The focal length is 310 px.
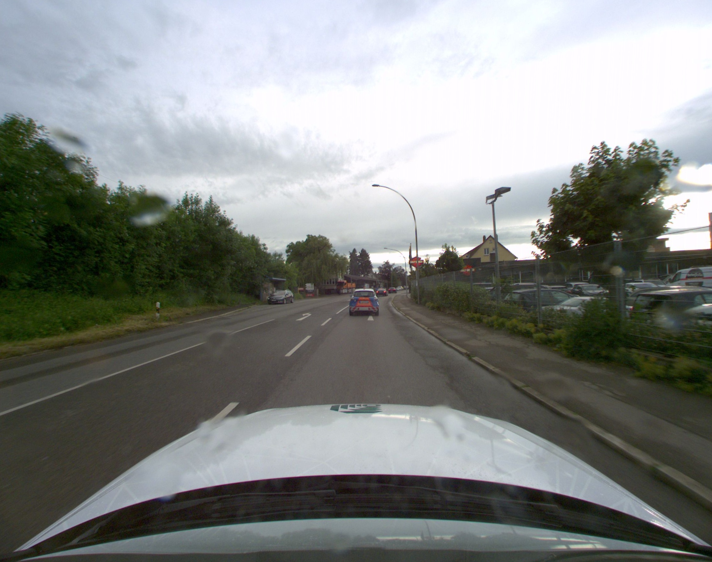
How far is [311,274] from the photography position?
68995 mm

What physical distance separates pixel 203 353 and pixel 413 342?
5384mm

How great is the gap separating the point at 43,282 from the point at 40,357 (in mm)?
7247

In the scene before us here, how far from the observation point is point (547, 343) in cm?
713

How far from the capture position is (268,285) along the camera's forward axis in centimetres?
3627

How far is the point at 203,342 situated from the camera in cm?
896

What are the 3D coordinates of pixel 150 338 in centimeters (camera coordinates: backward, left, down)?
(-1016, 686, 192)

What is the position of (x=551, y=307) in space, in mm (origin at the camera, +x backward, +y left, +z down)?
(-8086, -5082, 689)

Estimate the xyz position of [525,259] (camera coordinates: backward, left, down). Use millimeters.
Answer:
(-8765, -4764, -597)

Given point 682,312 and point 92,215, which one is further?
point 92,215

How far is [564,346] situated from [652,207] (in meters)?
4.57

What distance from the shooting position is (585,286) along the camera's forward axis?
6462 millimetres

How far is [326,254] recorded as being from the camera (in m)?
69.0

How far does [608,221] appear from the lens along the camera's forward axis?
8.31 metres

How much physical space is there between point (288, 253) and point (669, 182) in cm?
7361

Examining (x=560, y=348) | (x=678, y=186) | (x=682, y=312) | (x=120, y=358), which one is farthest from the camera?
(x=678, y=186)

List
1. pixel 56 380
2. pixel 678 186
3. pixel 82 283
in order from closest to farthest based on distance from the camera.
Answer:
pixel 56 380, pixel 678 186, pixel 82 283

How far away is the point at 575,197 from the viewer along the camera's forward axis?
28.4 feet

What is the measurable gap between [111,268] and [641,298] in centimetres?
1976

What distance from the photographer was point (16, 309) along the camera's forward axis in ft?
32.3

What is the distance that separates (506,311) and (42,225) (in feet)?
55.5

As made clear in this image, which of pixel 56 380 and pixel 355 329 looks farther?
pixel 355 329
